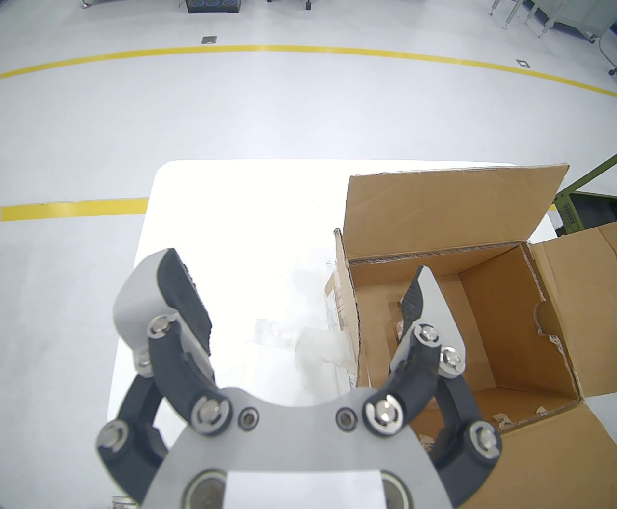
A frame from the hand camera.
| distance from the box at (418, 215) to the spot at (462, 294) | 30.2 cm |
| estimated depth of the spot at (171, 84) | 156.3 cm |
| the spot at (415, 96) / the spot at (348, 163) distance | 162.0 cm |
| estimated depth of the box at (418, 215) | 28.1 cm |
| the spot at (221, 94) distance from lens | 154.7 cm |
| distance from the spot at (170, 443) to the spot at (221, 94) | 189.4 cm |
